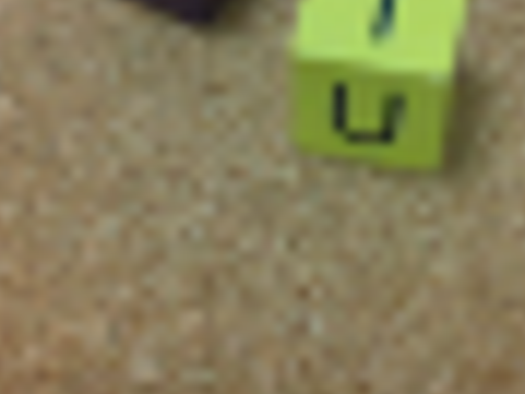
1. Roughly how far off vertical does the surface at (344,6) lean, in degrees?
89°
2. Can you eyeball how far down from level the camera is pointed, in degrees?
58°
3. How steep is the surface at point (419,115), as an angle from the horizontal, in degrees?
89°
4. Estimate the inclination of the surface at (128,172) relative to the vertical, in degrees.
90°
